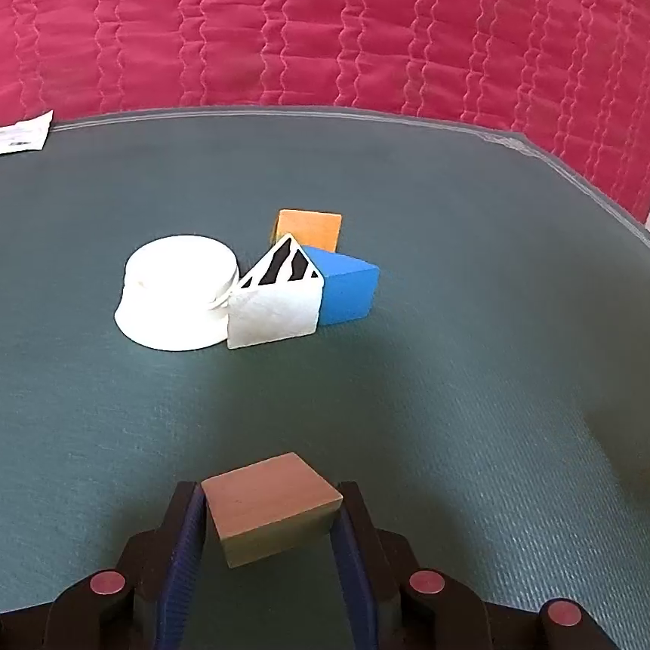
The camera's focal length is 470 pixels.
Q1. The paper slip is not as close as the small brown wooden block at 266,508 to which side edge of the photo, left or right?
A1. Right

Q2. Which way would a fan aimed from the paper slip at the small brown wooden block at 266,508 push the air, right or left as seen by the camera?
A2. Right

Q3. If the camera moved only as far as the paper slip is away, would it still fall short of the small brown wooden block at 266,508?
A3. No

